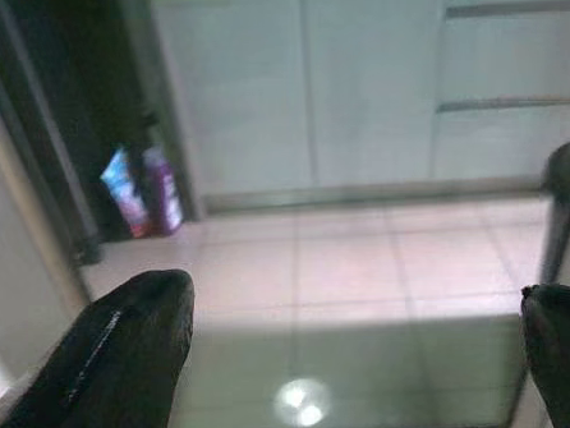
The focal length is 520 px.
Compare the depth of the spot at <3, 110> and the spot at <415, 381>. Which is farther?
spot at <415, 381>
Compare the depth of the spot at <470, 420> and the spot at <401, 353>. Which is farther?
spot at <401, 353>
Compare the depth of the spot at <435, 413> and the spot at <562, 226>. Which is farther?
spot at <435, 413>
Range to the spot at <569, 229>? [cm]
58.5
Please give distance of the spot at <569, 229> from the spot at <3, 110>. [cm]
62.5
